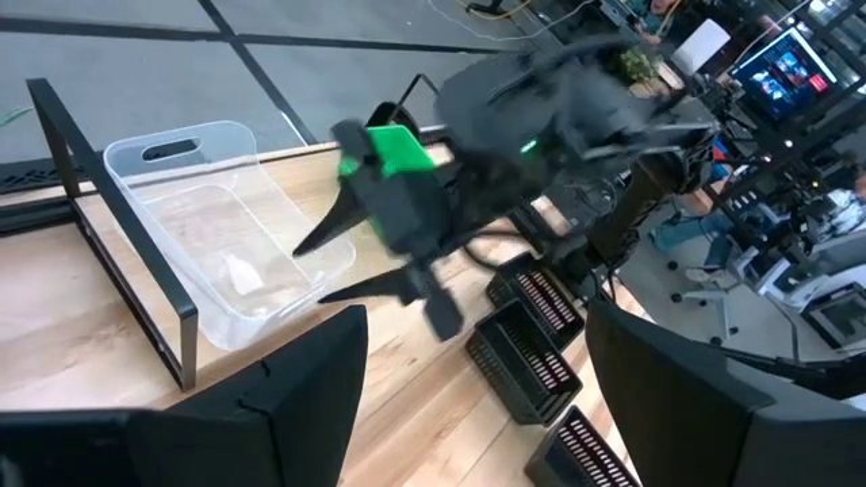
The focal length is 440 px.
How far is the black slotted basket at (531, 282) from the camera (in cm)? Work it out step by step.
Real size ≈ 16.5 cm
Edges: (500, 267), (573, 340)
Size in the image = √((573 − 500)² + (340 − 267)²) = 103 px
Distance from the camera = focal length × real size / size in the image = 440 × 16.5 / 103 = 70.5 cm
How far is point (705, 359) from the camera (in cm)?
7.4
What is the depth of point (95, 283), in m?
0.401
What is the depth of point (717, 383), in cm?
6.5
